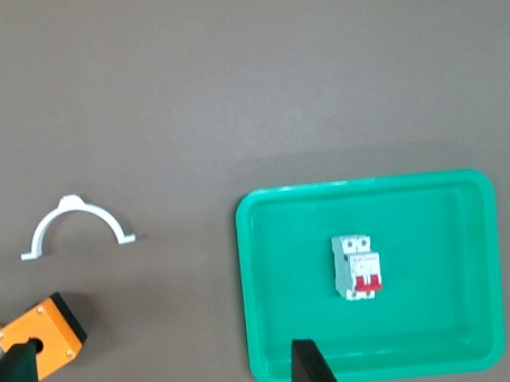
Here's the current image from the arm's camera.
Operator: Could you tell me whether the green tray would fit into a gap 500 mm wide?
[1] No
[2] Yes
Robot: 2
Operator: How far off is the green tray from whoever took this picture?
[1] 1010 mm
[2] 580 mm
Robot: 2
